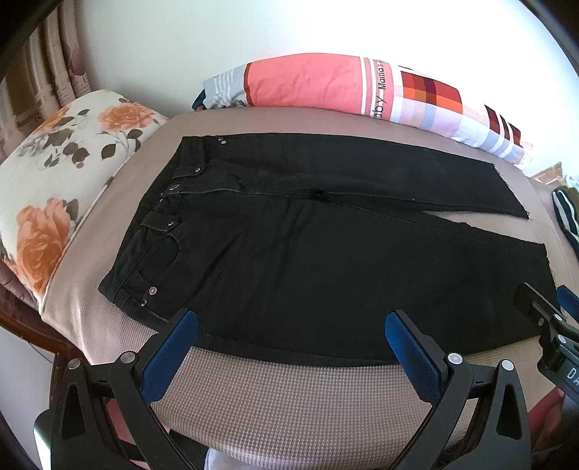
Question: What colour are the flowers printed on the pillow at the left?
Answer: Orange

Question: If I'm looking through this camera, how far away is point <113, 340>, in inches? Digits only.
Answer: 7.4

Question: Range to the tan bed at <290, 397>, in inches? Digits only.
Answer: 6.6

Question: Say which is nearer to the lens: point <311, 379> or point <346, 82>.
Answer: point <311, 379>

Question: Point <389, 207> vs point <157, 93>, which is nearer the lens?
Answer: point <389, 207>

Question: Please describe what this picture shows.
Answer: A pair of black pants lies spread out on a bed with a pinkish-tan cover, with a floral pillow at the left, a rolled multicoloured fabric item at the back, and black and blue gripper parts in the foreground.

